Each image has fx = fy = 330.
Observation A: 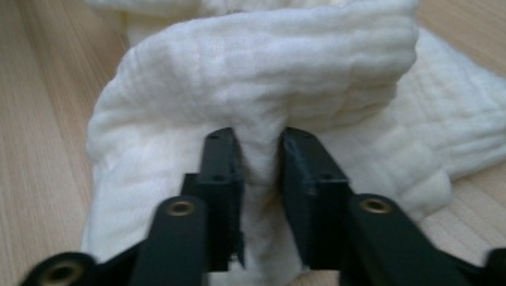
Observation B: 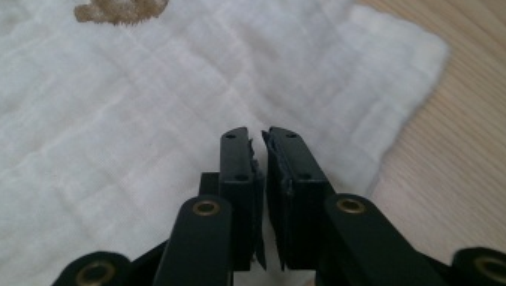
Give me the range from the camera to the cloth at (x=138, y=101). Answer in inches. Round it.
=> ~4 in.
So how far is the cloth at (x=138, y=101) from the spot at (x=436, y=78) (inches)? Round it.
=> ~4 in.
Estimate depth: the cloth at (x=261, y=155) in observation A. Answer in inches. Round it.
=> ~4 in.
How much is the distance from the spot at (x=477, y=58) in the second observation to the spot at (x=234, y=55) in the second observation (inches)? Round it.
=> ~4 in.
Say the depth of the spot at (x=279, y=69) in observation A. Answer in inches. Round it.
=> ~3 in.
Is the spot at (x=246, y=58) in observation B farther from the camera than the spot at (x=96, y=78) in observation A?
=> No.
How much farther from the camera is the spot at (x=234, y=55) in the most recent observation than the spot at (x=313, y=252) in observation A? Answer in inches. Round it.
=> 2 in.
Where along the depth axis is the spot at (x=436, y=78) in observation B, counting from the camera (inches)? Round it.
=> ~5 in.
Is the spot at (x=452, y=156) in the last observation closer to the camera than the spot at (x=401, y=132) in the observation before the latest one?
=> No.
